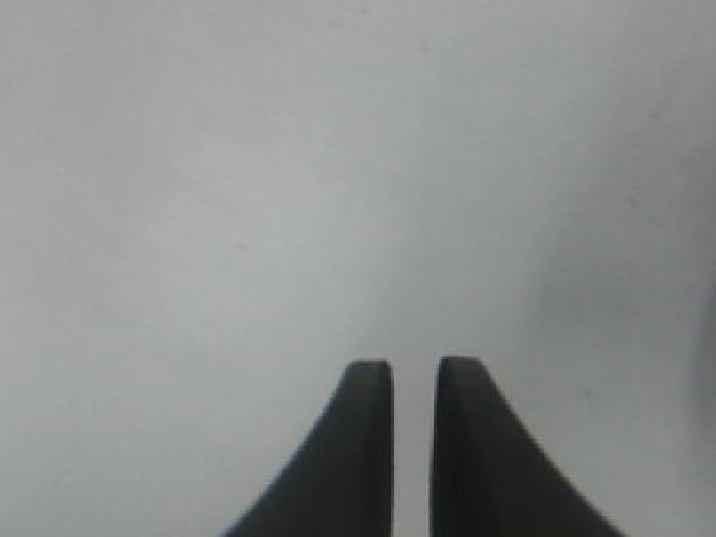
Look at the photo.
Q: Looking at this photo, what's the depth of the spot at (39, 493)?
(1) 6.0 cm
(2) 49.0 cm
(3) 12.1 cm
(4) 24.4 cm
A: 4
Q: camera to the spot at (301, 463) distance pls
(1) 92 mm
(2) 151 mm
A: 1
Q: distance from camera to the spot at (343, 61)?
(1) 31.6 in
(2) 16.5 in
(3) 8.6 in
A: 3
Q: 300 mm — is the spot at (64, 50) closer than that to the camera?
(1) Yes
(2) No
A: 1
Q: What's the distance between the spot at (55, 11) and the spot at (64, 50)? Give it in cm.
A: 1.0 cm
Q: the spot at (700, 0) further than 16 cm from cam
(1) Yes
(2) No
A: 1
